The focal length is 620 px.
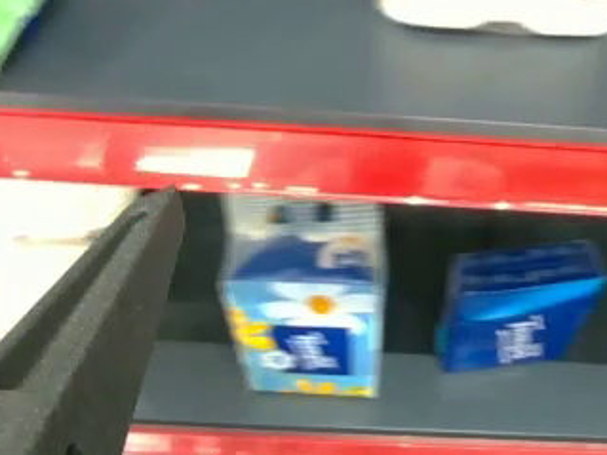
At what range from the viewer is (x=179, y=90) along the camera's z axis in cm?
36.2

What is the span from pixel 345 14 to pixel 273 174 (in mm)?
137

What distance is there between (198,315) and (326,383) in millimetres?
194

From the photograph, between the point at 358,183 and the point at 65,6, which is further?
the point at 65,6

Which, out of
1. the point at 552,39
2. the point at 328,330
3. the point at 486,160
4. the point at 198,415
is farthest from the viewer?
the point at 198,415

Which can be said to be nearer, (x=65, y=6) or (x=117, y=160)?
(x=117, y=160)

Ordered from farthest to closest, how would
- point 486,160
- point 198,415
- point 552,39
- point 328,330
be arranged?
point 198,415, point 328,330, point 552,39, point 486,160

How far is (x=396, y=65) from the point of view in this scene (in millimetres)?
372

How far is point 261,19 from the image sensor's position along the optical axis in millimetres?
412

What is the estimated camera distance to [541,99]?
34.4 centimetres

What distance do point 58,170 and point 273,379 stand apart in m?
0.37

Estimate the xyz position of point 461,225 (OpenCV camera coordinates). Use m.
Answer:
(0.211, -0.002, 0.807)

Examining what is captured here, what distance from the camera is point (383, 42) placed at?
0.39 meters

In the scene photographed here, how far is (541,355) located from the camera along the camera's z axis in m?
0.68

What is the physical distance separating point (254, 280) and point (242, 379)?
0.20m

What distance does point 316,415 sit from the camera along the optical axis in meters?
0.67

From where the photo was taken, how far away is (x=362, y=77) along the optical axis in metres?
0.37

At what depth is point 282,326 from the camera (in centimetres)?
58.3

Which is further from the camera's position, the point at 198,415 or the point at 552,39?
the point at 198,415

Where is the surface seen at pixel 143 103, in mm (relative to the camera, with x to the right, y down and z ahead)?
(-86, -68, 356)

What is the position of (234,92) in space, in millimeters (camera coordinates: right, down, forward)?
(-37, -76, 359)

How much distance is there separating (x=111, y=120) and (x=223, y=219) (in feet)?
1.65

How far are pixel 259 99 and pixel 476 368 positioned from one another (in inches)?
18.15
